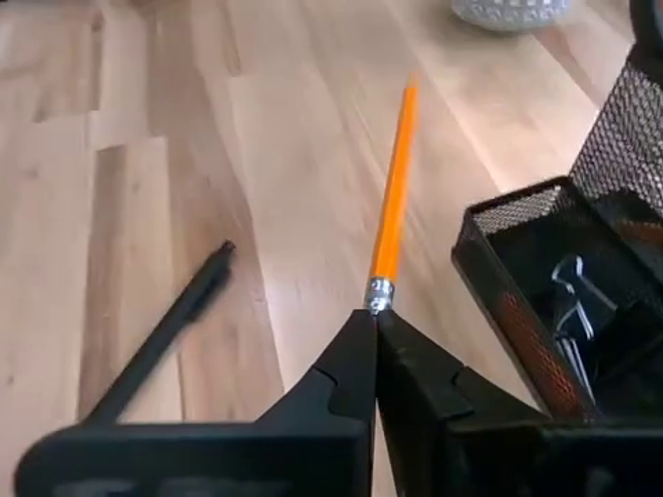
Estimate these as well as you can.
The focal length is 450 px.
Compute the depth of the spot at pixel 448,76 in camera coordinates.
296 millimeters

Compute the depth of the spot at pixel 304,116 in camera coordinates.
283 millimeters

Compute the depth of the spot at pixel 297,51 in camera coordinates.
322 millimeters

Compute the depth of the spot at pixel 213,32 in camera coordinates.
343 millimeters

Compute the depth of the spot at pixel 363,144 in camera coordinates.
265 millimeters

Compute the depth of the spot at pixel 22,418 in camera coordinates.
187 millimeters

